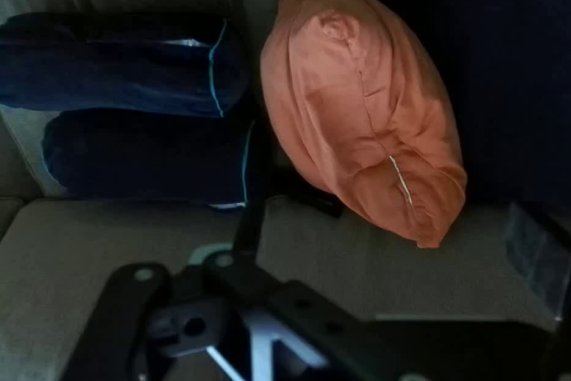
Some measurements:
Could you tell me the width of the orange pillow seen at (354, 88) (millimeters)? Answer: 325 mm
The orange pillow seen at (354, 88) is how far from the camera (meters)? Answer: 0.56 m
